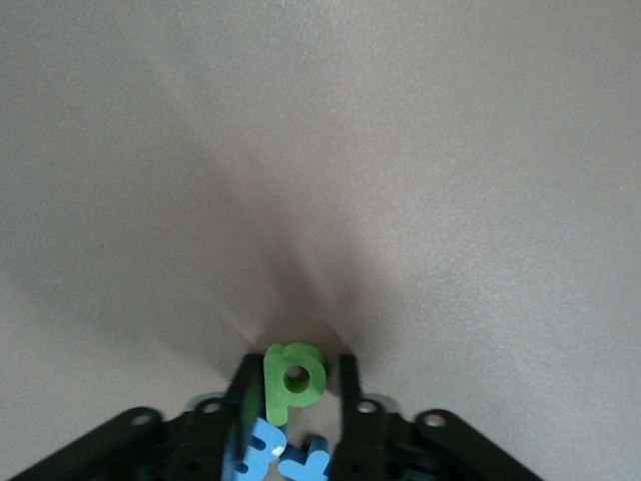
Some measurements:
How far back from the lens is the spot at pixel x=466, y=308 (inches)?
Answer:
5.9 in, roughly.
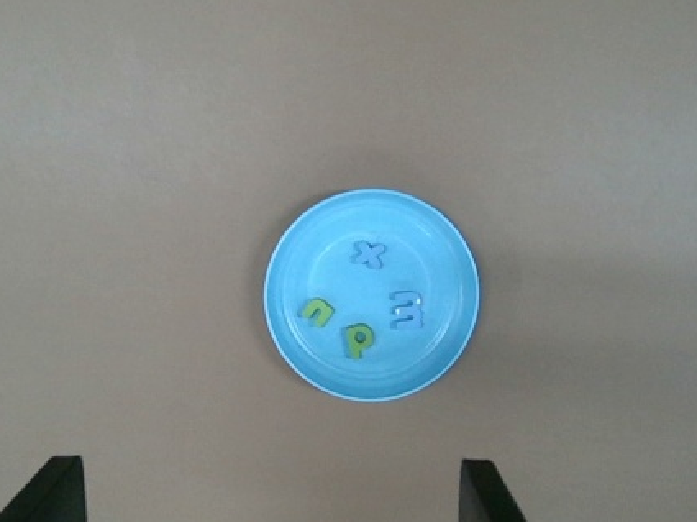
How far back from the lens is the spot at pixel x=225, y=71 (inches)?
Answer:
23.2 in, roughly.
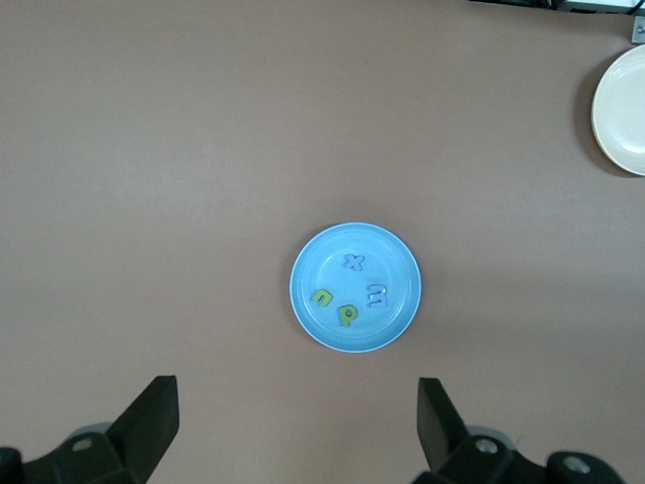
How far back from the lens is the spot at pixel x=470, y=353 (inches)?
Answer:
25.8 in, roughly.
